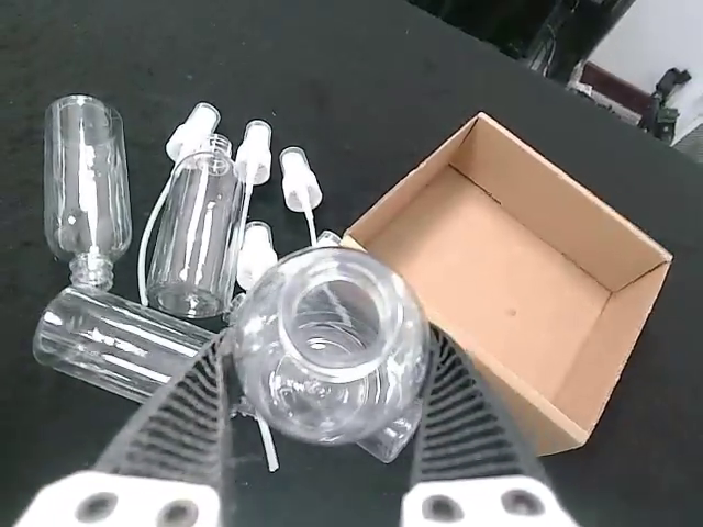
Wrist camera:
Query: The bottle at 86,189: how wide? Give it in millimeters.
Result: 43 mm
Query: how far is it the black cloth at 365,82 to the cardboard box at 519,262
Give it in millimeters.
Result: Best guess: 173 mm.
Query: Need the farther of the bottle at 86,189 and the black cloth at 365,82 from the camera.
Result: The black cloth is deeper.
